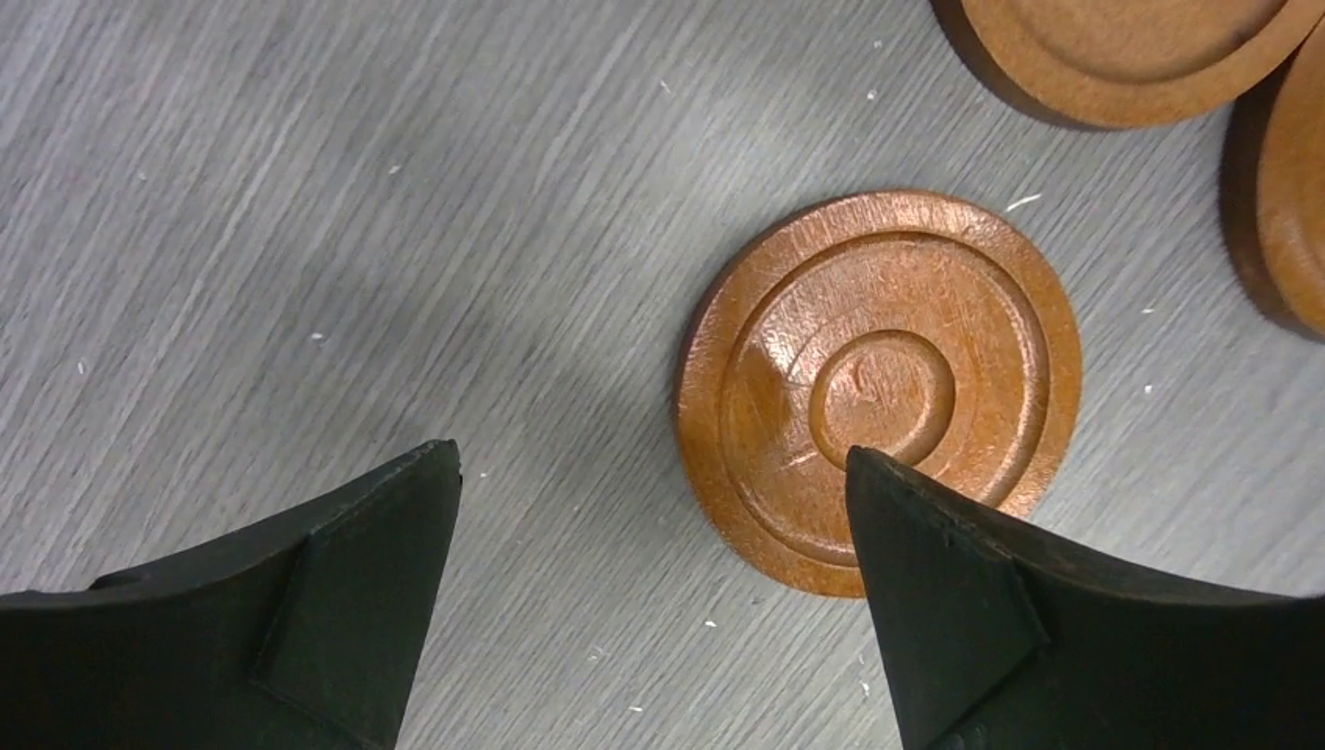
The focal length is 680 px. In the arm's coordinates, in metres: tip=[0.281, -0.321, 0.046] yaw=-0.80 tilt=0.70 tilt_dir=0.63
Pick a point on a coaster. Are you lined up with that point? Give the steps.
Coaster: at (880, 339)
Where the gripper would land, going straight down: (639, 426)
Error right in the image ~ 0.062 m
Error up in the image ~ 0.024 m
Image right, in the arm's axes = (cos(yaw), sin(yaw)) = (cos(-0.80), sin(-0.80)) = (0.697, -0.717)
Image up, in the arm's axes = (-sin(yaw), cos(yaw)) = (0.717, 0.697)
Move = error right * image right + error up * image up = 0.062 * (0.697, -0.717) + 0.024 * (0.717, 0.697) = (0.060, -0.028) m
Goal = tip + move = (0.281, -0.321) + (0.060, -0.028) = (0.341, -0.349) m
Distance to move = sqrt(0.060**2 + (-0.028)**2) = 0.066 m
Lined up (within 0.02 m)? 0.066 >= 0.02, so no
